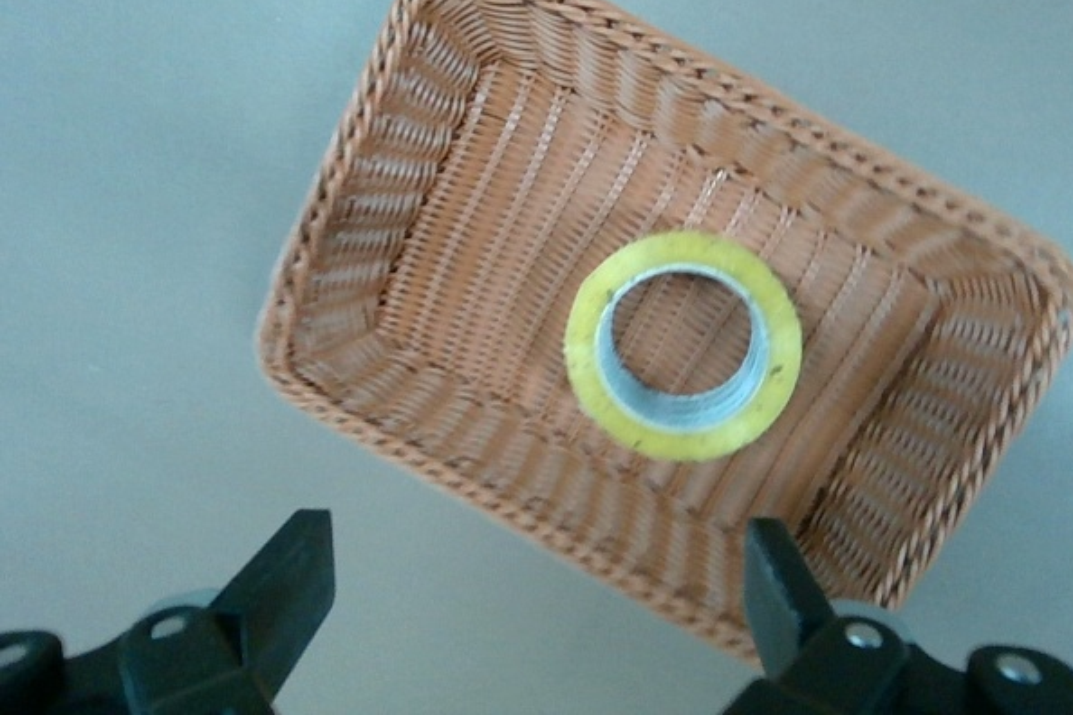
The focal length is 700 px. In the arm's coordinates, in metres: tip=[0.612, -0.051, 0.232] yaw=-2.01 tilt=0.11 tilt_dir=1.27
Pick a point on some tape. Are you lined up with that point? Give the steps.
Tape: pixel (660, 425)
Where the gripper would land: (602, 378)
Offset right in the image: about 0.028 m
Offset up in the image: about -0.023 m
Image right, in the arm's axes = (cos(yaw), sin(yaw)) = (cos(-2.01), sin(-2.01)) = (-0.425, -0.905)
Image up, in the arm's axes = (-sin(yaw), cos(yaw)) = (0.905, -0.425)
Move = offset right * image right + offset up * image up = 0.028 * (-0.425, -0.905) + (-0.023) * (0.905, -0.425) = (-0.033, -0.016) m
New position = tip + move = (0.612, -0.051) + (-0.033, -0.016) = (0.579, -0.067) m
Length of the move = sqrt((-0.033)^2 + (-0.016)^2) = 0.037 m
Lined up (within 0.02 m)? 0.037 >= 0.02, so no
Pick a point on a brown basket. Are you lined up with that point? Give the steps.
Brown basket: pixel (528, 129)
Where the gripper would land: (602, 378)
Offset right in the image: about -0.043 m
Offset up in the image: about 0.126 m
Image right, in the arm's axes = (cos(yaw), sin(yaw)) = (cos(-2.01), sin(-2.01)) = (-0.425, -0.905)
Image up, in the arm's axes = (-sin(yaw), cos(yaw)) = (0.905, -0.425)
Move = offset right * image right + offset up * image up = -0.043 * (-0.425, -0.905) + 0.126 * (0.905, -0.425) = (0.132, -0.015) m
New position = tip + move = (0.612, -0.051) + (0.132, -0.015) = (0.744, -0.066) m
Length of the move = sqrt(0.132^2 + (-0.015)^2) = 0.133 m
Lined up (within 0.02 m)? 0.133 >= 0.02, so no
